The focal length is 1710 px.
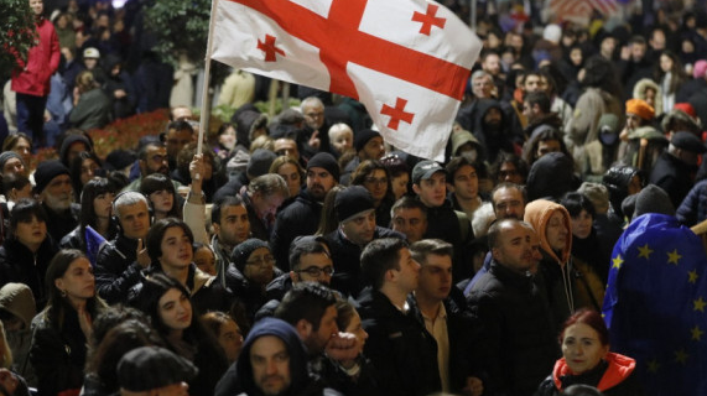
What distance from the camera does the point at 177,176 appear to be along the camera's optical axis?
14.3 metres

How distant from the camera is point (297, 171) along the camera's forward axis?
13185 millimetres

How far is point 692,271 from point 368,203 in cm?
210

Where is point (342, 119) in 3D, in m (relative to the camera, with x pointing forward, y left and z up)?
(17.54, 0.11, 0.81)

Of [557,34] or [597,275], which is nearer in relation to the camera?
[597,275]

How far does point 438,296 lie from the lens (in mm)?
9515

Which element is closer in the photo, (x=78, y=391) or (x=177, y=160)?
(x=78, y=391)

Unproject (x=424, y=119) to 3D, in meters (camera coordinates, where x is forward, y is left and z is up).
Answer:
(11.71, -0.48, 0.54)

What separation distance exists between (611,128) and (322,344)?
9928 mm

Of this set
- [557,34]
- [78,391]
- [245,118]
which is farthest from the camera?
[557,34]

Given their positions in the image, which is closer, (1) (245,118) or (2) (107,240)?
(2) (107,240)

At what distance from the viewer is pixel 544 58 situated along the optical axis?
25714mm

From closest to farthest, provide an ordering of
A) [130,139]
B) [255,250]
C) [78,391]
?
1. [78,391]
2. [255,250]
3. [130,139]

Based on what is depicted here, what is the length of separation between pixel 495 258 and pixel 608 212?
2400 mm

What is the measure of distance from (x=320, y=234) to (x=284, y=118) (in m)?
5.10

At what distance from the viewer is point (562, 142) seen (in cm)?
1529

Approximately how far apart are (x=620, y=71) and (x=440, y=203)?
1242 centimetres

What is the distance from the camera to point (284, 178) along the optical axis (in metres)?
13.0

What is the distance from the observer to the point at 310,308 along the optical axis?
26.5 feet

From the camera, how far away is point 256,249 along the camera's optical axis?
1049 centimetres

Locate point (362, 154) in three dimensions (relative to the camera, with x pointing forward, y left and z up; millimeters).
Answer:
(14802, -75, 380)

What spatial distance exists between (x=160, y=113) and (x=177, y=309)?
13701mm

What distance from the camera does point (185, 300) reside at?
8.85 meters
